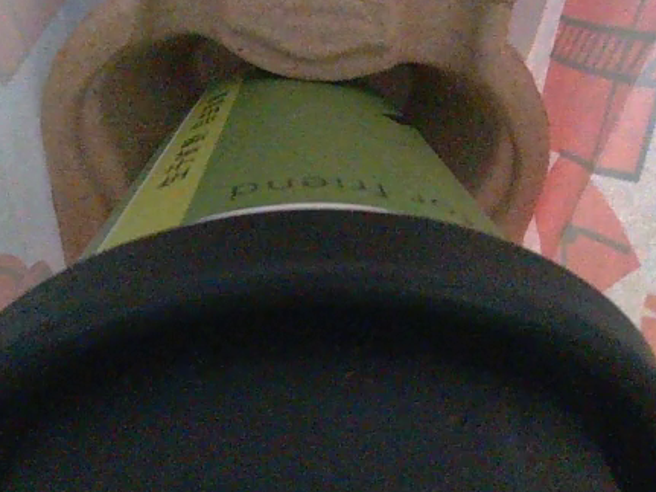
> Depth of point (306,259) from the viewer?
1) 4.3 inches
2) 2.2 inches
2)
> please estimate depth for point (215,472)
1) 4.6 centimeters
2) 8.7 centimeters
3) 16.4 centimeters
1)
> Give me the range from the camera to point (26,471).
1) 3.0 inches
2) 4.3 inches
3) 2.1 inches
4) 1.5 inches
3)
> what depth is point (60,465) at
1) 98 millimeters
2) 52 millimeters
2)
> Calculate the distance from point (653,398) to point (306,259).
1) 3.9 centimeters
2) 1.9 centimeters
1)
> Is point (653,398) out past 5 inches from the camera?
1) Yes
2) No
2)
